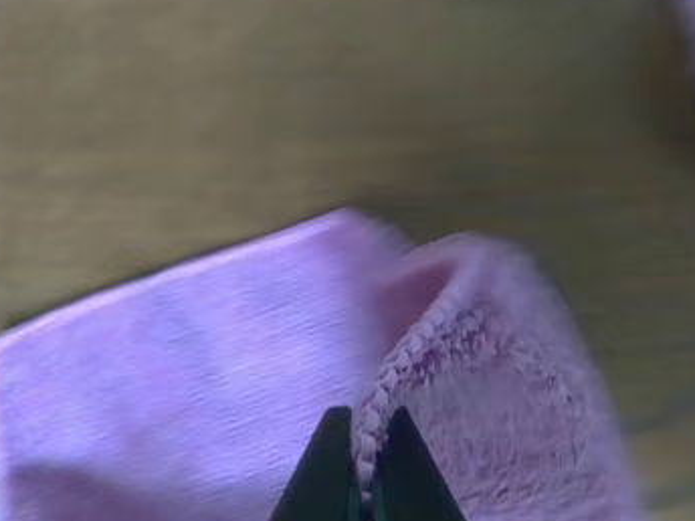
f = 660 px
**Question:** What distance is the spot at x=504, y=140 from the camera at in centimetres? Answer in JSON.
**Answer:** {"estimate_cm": 22.9}

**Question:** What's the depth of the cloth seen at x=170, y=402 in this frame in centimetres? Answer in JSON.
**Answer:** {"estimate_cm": 20.4}

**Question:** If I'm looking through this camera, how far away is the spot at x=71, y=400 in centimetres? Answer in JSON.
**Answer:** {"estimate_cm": 20.1}

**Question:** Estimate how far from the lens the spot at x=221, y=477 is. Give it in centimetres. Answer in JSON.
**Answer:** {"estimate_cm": 20.2}

